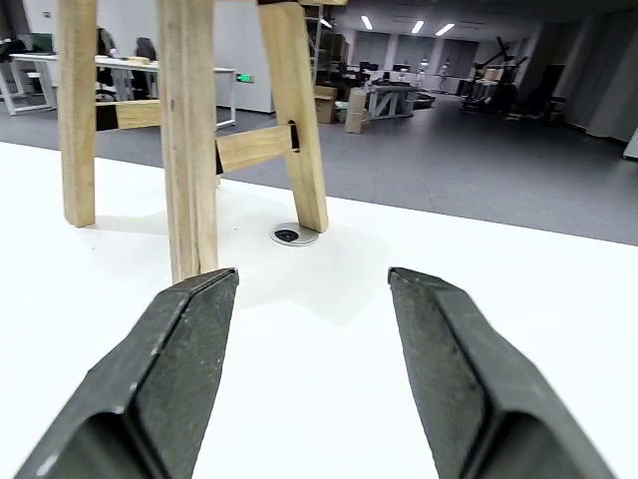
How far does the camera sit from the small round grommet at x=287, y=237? I'd estimate 37.8 centimeters.
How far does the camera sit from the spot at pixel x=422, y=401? I'd estimate 7.6 centimeters.
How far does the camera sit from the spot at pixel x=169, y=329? I'd estimate 6.2 centimeters.
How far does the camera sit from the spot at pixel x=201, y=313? I'd estimate 7.4 centimeters.
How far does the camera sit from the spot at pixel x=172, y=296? I'd estimate 7.1 centimeters.
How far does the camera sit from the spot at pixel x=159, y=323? I'd estimate 6.3 centimeters.
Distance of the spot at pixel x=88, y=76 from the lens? Roughly 31.1 centimeters.
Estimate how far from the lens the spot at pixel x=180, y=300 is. About 6.8 centimeters from the camera.
